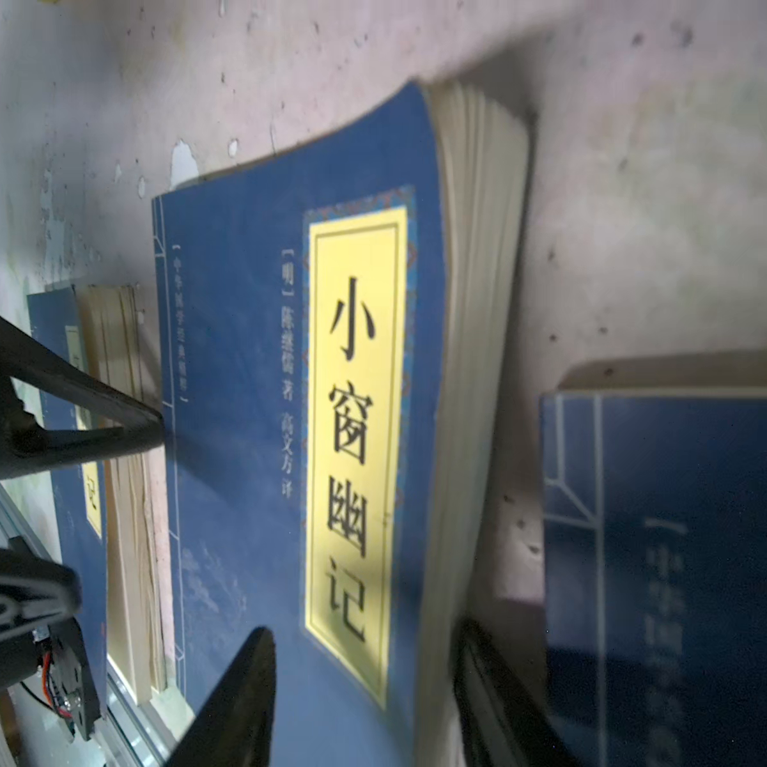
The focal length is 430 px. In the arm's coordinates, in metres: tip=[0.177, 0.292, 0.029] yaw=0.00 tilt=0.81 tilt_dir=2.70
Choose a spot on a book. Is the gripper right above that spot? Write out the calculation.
Book: pixel (338, 257)
Spot straight below the gripper: (354, 648)
Gap right in the image ≈ -0.002 m
Gap up in the image ≈ 0.077 m
Image right, in the arm's axes = (cos(yaw), sin(yaw)) = (cos(0.00), sin(0.00)) = (1.000, 0.000)
Image up, in the arm's axes = (-sin(yaw), cos(yaw)) = (0.000, 1.000)
Move = gap right * image right + gap up * image up = -0.002 * (1.000, 0.000) + 0.077 * (0.000, 1.000) = (-0.002, 0.077) m
Goal = tip + move = (0.177, 0.292) + (-0.002, 0.077) = (0.175, 0.369) m
Distance to move = sqrt((-0.002)^2 + 0.077^2) = 0.077 m
Lined up (within 0.02 m)? 0.077 >= 0.02, so no
